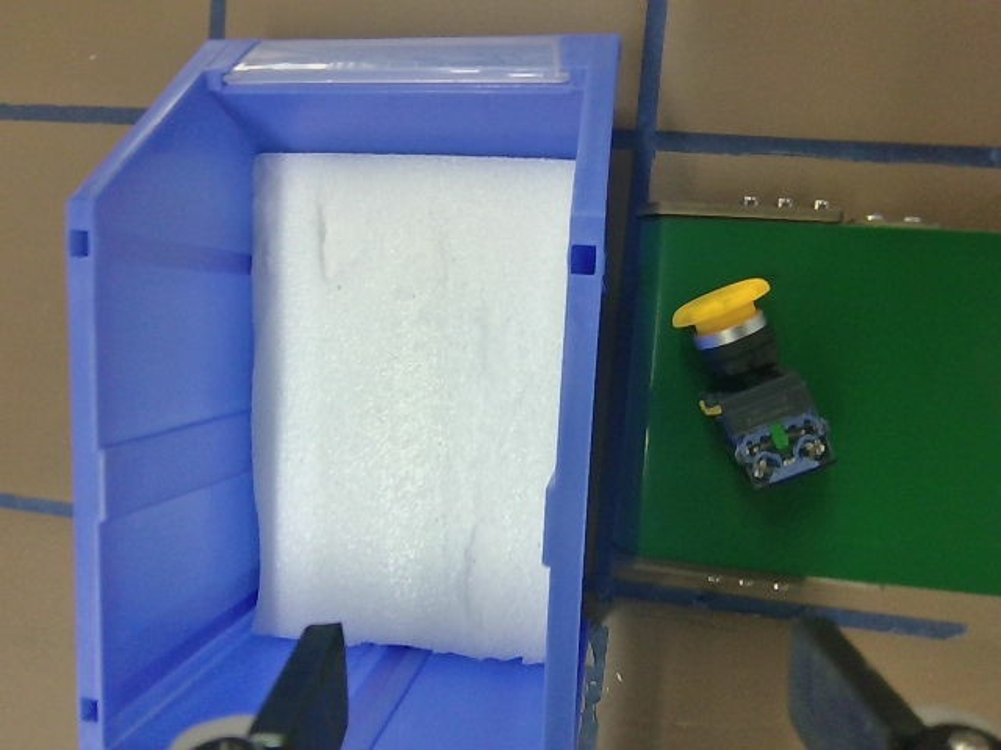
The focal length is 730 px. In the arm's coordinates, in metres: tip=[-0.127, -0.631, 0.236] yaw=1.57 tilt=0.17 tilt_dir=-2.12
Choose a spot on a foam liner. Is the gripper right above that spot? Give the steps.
Foam liner: at (412, 272)
Spot straight below the gripper: (582, 533)
Error right in the picture ≈ -0.088 m
Error up in the picture ≈ 0.107 m
Picture right, in the arm's axes = (cos(yaw), sin(yaw)) = (cos(1.57), sin(1.57)) = (0.001, 1.000)
Picture up, in the arm's axes = (-sin(yaw), cos(yaw)) = (-1.000, 0.001)
Move = error right * picture right + error up * picture up = -0.088 * (0.001, 1.000) + 0.107 * (-1.000, 0.001) = (-0.107, -0.088) m
Target = tip + move = (-0.127, -0.631) + (-0.107, -0.088) = (-0.234, -0.719) m
Distance to move = sqrt((-0.107)^2 + (-0.088)^2) = 0.139 m
Lined up (within 0.02 m)? 0.139 >= 0.02, so no
